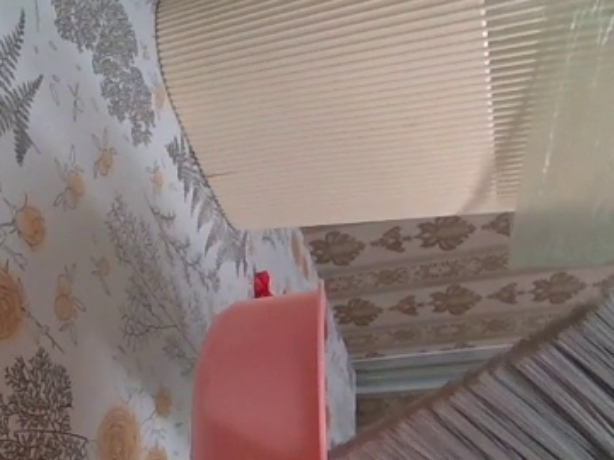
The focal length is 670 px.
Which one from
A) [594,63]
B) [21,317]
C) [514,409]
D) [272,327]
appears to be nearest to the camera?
[272,327]

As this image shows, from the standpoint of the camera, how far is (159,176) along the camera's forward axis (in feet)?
1.328

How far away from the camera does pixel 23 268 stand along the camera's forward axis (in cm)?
26.0

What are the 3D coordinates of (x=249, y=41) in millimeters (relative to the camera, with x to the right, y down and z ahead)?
(-35, -114, 413)

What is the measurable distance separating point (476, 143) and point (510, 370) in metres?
0.260

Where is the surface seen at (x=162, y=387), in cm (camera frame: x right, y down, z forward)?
(-8.1, 8.9, 36.4)

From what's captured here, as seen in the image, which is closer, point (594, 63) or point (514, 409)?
point (514, 409)

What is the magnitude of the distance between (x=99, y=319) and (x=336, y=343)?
0.607 m

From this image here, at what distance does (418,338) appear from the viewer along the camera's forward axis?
39.38 inches

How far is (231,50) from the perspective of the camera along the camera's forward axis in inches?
16.39

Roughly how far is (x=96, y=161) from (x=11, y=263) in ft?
0.302

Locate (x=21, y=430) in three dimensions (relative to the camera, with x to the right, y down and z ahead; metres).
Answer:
(-0.109, 0.076, 0.243)

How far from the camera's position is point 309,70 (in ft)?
1.348

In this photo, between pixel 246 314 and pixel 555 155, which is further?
pixel 555 155

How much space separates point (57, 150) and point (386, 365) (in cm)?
81.6

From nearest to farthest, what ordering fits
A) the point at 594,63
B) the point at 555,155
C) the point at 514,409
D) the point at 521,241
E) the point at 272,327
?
1. the point at 272,327
2. the point at 514,409
3. the point at 594,63
4. the point at 555,155
5. the point at 521,241

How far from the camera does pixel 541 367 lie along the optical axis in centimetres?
18.0

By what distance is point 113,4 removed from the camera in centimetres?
37.6

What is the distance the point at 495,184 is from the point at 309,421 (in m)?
0.328

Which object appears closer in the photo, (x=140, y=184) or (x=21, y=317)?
(x=21, y=317)

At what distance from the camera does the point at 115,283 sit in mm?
330

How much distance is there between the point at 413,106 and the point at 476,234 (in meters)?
0.450

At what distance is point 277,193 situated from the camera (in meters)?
0.484
